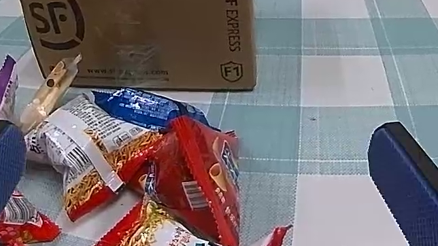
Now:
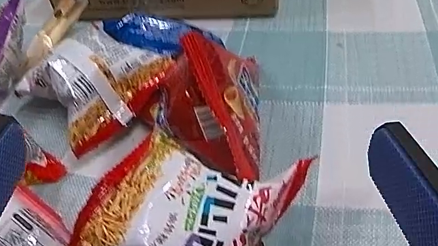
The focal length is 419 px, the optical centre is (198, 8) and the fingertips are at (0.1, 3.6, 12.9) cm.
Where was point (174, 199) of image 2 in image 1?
out of view
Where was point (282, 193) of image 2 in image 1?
out of view
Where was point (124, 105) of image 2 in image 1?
[115, 174]
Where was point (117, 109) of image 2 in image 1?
[108, 178]
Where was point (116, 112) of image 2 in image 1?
[108, 180]
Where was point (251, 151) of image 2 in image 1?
[232, 219]
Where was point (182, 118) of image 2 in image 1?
[170, 190]
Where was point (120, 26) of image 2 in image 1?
[111, 99]
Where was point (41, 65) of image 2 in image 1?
[37, 133]
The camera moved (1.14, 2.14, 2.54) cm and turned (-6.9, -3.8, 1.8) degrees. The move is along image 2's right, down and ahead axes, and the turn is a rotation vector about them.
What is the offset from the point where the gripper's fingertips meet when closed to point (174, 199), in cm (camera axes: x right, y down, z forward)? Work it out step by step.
In image 1: out of view, so can't triangulate
Depth by eye: about 17.6 cm
Right of the camera: about -1.1 cm
Down from the camera: about 8.7 cm
From the fingertips = (right, down, depth) - fingertips = (-1.1, 8.7, 17.6) - (0.1, 3.6, 12.9) = (-1.2, 5.1, 4.7) cm
Between the fingers? no
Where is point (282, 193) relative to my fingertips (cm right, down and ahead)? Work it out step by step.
In image 1: out of view, so can't triangulate
Depth by eye: about 17.9 cm
Right of the camera: about 3.9 cm
Down from the camera: about 8.6 cm
From the fingertips = (right, down, depth) - fingertips = (3.9, 8.6, 17.9) - (0.1, 3.6, 12.9) = (3.8, 5.0, 5.0) cm
Between the fingers? no
